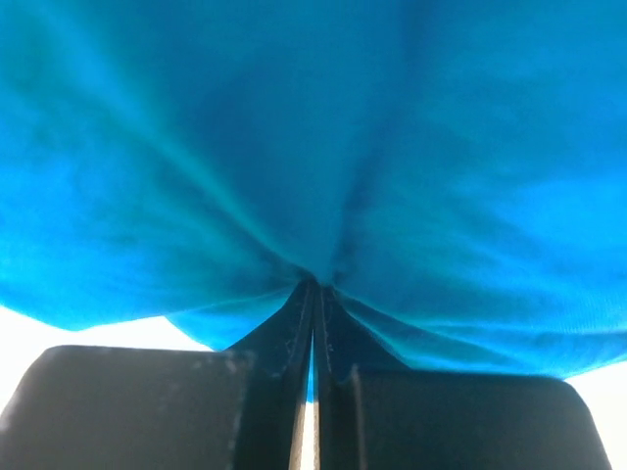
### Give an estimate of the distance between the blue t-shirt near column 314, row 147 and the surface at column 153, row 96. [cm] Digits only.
5.1

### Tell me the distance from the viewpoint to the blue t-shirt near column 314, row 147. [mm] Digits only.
115

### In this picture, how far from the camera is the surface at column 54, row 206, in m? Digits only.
0.139

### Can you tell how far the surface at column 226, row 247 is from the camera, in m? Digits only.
0.142

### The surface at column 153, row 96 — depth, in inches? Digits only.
4.5

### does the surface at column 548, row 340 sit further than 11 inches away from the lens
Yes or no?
No.

